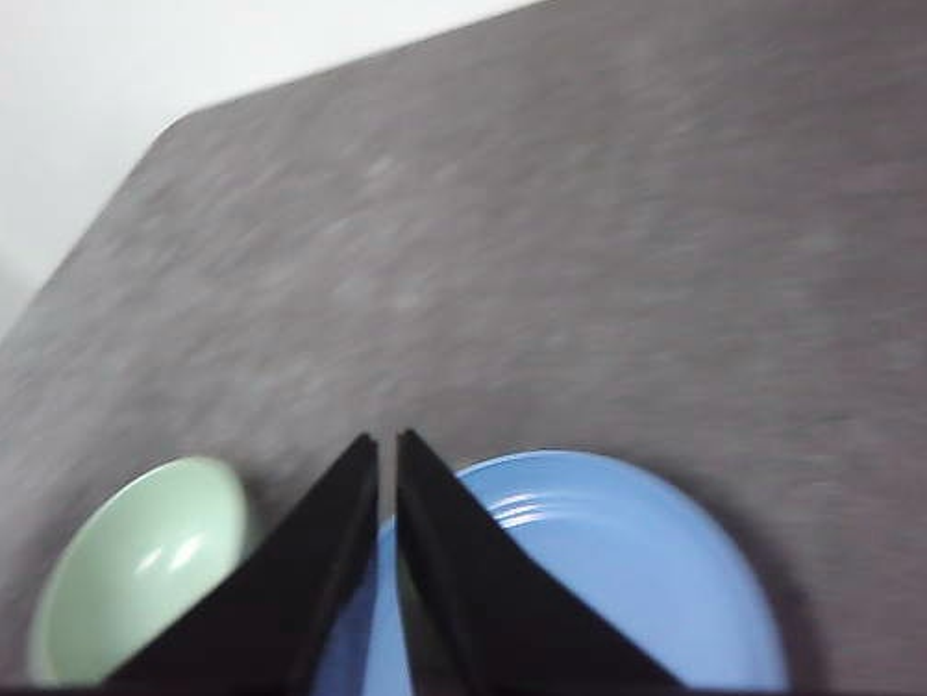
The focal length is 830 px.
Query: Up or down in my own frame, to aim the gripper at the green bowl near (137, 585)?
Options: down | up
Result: down
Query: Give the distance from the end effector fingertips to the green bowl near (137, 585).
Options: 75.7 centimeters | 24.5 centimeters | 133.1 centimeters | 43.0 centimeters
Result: 43.0 centimeters
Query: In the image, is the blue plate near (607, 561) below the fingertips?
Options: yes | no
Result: yes
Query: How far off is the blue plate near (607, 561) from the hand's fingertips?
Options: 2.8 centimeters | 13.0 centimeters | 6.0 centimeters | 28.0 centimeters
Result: 28.0 centimeters
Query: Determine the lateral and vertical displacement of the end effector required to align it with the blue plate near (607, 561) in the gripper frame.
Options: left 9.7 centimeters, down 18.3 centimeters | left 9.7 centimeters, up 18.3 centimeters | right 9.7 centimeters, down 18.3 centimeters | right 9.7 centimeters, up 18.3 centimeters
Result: right 9.7 centimeters, down 18.3 centimeters
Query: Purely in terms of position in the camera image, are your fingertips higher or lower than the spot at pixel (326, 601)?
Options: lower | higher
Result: higher
